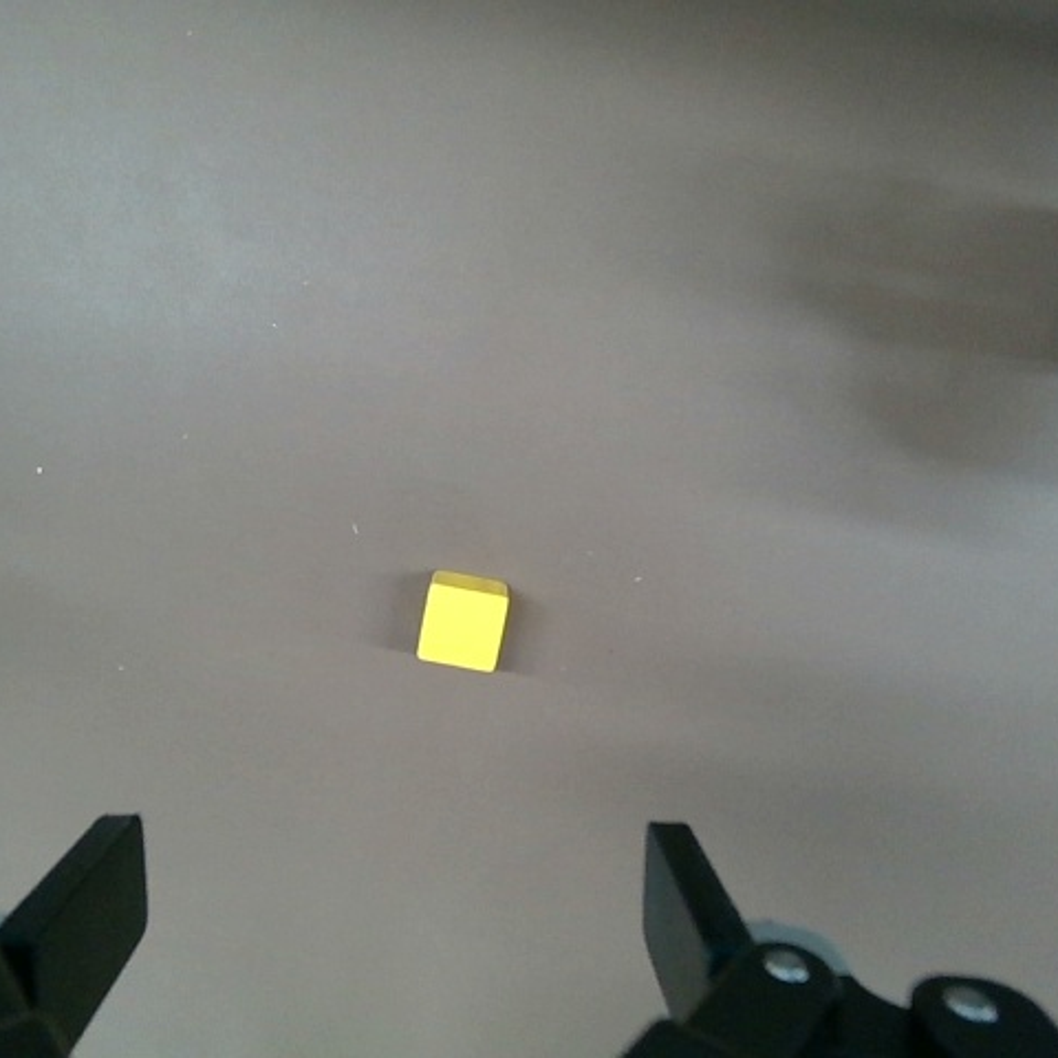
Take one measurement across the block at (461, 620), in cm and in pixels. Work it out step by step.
Actual size ~ 5.3 cm
Edge pixels: (421, 613), (505, 629)
Size in pixels = sqrt((505 - 421)**2 + (629 - 613)**2) = 86 px
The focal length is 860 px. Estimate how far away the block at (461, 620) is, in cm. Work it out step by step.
Distance = focal length * actual size / size in pixels = 860 * 5.3 / 86 = 53.0 cm
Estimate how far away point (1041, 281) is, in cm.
53.3
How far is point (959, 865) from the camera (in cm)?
58.7
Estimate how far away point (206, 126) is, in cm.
54.8
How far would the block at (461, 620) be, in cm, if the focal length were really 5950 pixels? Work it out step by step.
Distance = focal length * actual size / size in pixels = 5950 * 5.3 / 86 = 366.7 cm
